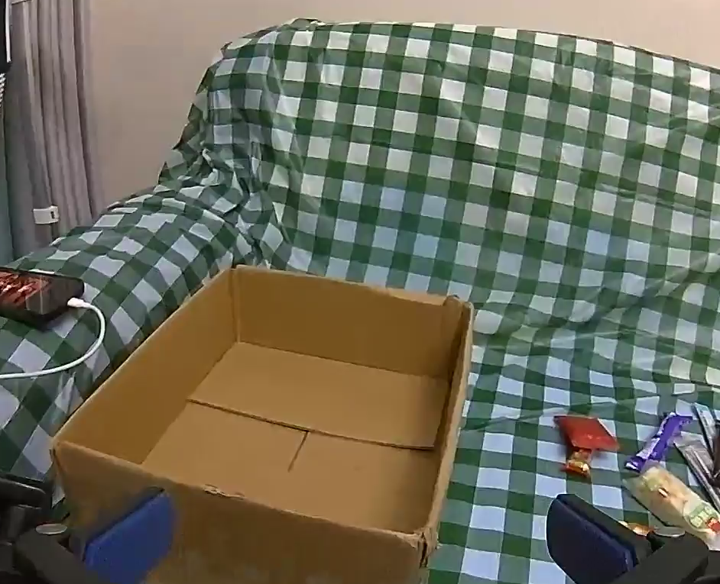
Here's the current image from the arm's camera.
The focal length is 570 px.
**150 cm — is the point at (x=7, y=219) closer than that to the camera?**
yes

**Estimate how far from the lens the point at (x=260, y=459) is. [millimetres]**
511

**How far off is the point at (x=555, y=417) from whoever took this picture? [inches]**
24.5

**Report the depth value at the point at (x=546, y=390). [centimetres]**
67.0

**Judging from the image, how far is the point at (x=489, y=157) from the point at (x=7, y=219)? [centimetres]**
82.7

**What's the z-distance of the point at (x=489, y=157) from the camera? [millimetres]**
780

